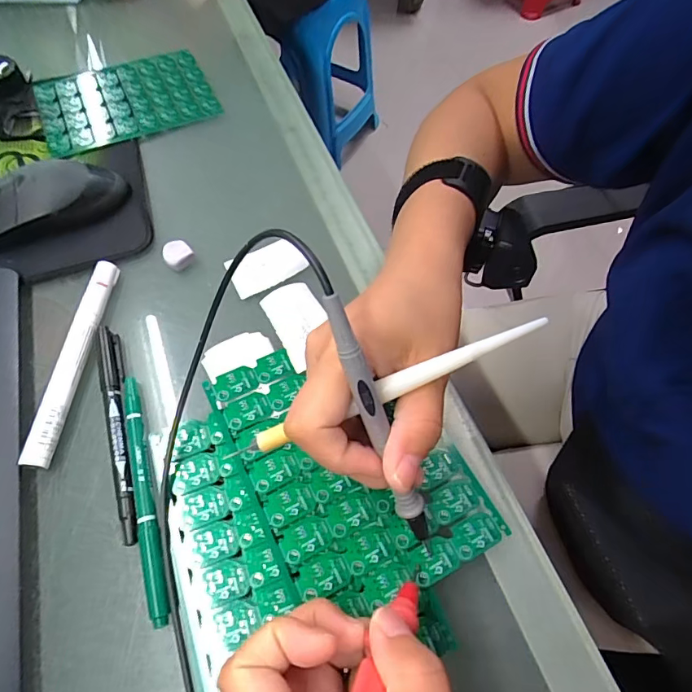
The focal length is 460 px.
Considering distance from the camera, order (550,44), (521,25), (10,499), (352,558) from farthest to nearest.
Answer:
(521,25) → (550,44) → (10,499) → (352,558)

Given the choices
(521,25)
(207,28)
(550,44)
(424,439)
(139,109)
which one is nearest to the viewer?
(424,439)

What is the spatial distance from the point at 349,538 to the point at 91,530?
0.468 ft

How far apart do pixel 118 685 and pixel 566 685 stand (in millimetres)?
214

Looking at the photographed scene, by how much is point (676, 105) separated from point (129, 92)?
1.444ft

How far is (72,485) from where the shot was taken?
26.5 cm

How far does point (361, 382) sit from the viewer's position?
18.2cm

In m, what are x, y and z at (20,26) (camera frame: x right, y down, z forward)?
(-0.376, -0.370, 0.534)

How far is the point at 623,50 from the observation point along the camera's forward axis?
25.8 centimetres

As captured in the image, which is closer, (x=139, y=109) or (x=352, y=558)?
(x=352, y=558)

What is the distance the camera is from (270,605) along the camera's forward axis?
223mm

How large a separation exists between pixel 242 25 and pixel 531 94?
348mm

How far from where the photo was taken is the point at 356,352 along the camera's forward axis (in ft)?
0.59

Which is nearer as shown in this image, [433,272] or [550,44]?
[433,272]

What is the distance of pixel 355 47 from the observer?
1.33 metres

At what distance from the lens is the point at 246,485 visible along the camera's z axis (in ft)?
0.82

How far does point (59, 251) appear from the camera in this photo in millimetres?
345

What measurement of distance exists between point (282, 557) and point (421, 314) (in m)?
0.14

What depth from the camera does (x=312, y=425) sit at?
7.20 inches

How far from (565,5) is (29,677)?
8.400 feet

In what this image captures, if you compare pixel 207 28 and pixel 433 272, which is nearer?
pixel 433 272

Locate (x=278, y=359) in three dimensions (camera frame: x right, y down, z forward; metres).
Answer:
(-0.042, 0.008, 0.284)

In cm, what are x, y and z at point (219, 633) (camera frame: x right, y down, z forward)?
(-6.0, 13.6, 21.8)
